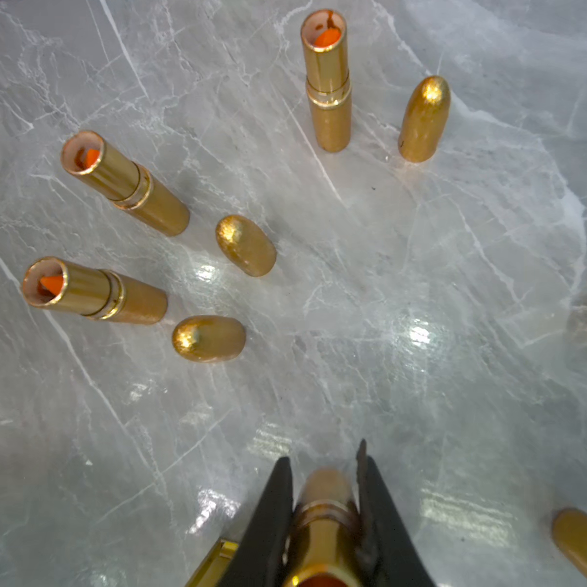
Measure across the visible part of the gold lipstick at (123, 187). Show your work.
Physical span ≈ 1.8 cm
Edge pixels: (112, 203), (140, 165)
Apparent span = √((140 - 112)² + (203 - 165)²) = 47 px
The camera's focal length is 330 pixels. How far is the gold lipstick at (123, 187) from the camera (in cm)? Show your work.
Distance from the camera = focal length × physical span / apparent span = 330 × 1.8 / 47 = 12.6 cm
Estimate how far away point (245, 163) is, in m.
0.17
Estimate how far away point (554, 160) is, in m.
0.16
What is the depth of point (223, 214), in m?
0.17
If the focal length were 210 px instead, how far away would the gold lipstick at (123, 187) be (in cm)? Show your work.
Distance from the camera = focal length × physical span / apparent span = 210 × 1.8 / 47 = 8.0 cm
